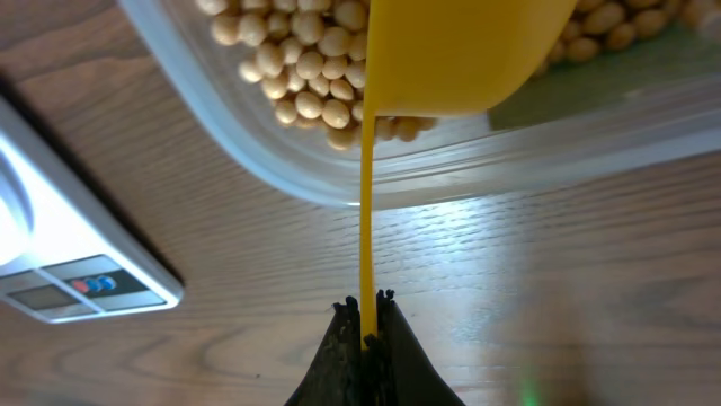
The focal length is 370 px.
how far between the surface at <161, 103> and the surface at <287, 336>
(A) 181mm
(B) 266mm
A
what is distance of the surface at <717, 239> to the camera
(A) 229mm
(B) 159mm
B
What's the length of the vector from the surface at <268, 82> to the surface at <536, 122>?
(A) 109mm
(B) 21mm
(C) 37mm
(D) 63mm
D
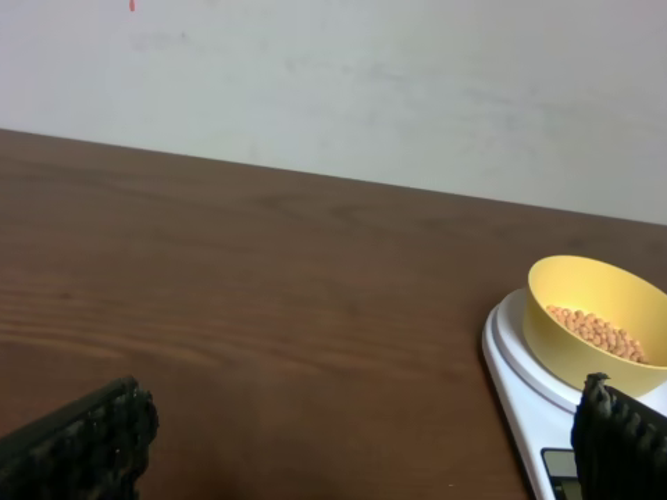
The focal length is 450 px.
how far between the surface at <660, 239> and the surface at <89, 78>
(A) 795mm
(B) 1250mm
A
what is distance of the surface at <121, 365> to the camera
(A) 300mm
(B) 584mm
A
What's the length of the vector from the surface at <114, 246> to the surface at <613, 70>?
(A) 373mm
(B) 604mm
(C) 231mm
B
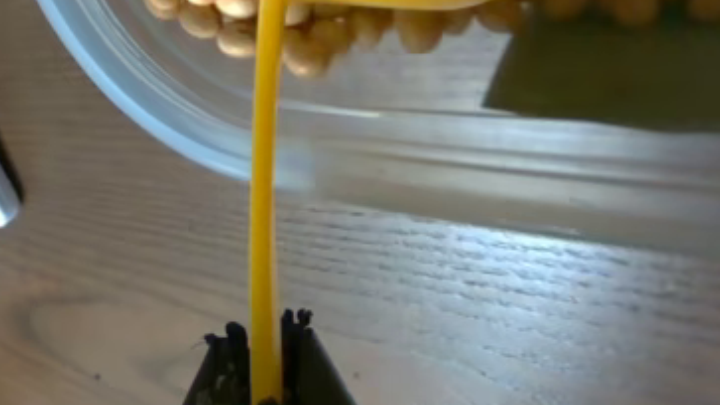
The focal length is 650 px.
how far between the surface at <471, 259> and the surface at <647, 183>
(A) 25mm
(B) 110mm
(C) 41mm
(D) 67mm
B
what is distance of the surface at <471, 259> to the camera
(A) 185mm
(B) 713mm
(C) 363mm
A
What's the length of the vector from the surface at <715, 122> to the surface at <294, 52>?
(A) 53mm
(B) 87mm
A
